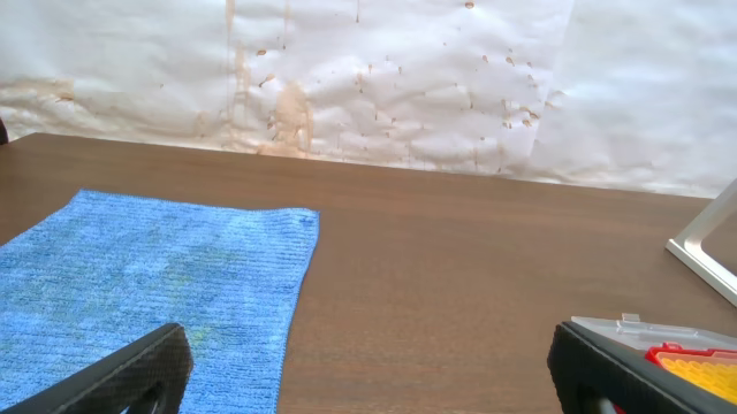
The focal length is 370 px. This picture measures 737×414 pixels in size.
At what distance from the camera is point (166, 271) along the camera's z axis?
1.148 ft

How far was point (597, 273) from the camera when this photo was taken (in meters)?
0.42

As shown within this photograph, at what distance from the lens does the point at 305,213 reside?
0.45m

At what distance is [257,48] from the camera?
547 millimetres

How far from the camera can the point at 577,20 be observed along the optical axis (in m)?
0.52

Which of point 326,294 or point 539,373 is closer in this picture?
point 539,373

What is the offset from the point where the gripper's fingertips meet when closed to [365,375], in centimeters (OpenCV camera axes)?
(0.4, 9.0, 18.4)

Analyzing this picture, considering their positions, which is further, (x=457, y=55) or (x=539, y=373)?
(x=457, y=55)

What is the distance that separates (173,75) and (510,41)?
1.655 ft

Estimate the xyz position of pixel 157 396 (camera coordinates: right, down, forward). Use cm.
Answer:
(-4.9, 4.5, 8.9)

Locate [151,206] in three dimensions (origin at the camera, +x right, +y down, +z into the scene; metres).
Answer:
(-0.249, -0.002, 0.443)

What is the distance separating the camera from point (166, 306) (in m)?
0.31

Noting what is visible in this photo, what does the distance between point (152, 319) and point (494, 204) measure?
0.45 m

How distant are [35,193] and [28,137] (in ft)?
0.71

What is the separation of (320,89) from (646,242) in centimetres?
50.0

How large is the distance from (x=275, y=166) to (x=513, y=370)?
43.2 centimetres

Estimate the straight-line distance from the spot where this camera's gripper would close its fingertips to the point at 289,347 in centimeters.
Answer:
21.9

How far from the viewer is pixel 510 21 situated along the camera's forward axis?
1.721ft

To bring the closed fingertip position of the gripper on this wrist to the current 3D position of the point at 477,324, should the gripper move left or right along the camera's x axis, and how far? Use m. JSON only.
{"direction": "right", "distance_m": 0.105}

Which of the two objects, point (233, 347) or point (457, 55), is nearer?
point (233, 347)

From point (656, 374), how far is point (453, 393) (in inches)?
9.30

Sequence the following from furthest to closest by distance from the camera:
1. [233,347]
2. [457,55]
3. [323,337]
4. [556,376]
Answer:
[457,55] > [323,337] > [233,347] > [556,376]

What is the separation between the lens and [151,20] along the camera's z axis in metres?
0.53

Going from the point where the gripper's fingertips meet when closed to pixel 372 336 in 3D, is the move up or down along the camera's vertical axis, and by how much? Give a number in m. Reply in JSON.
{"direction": "down", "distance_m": 0.072}

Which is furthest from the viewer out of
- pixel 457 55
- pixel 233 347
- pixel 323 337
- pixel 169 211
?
pixel 457 55

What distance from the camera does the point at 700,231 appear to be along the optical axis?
44.6 centimetres

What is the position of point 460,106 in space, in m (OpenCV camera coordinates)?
(0.155, -0.158, 0.577)
